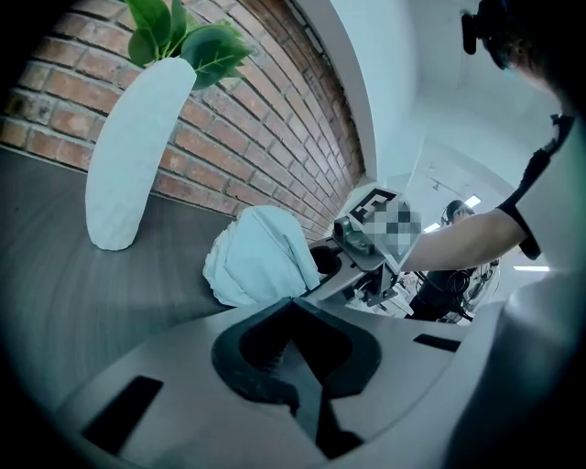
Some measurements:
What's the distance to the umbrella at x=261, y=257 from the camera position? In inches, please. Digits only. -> 5.3
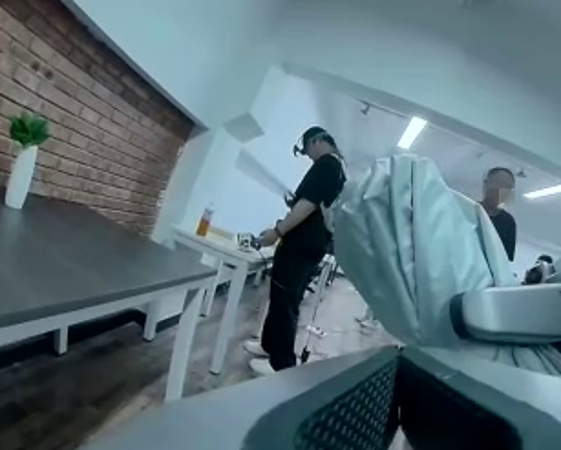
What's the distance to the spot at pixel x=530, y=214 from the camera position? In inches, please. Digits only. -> 138.0
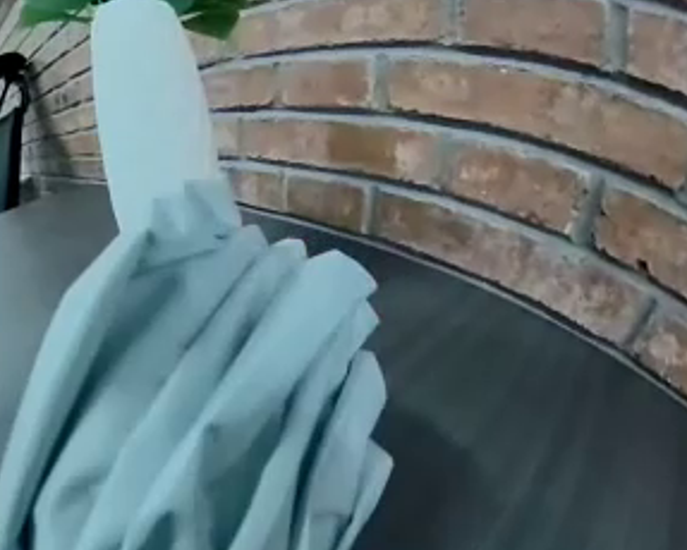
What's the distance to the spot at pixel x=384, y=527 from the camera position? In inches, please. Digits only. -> 5.2
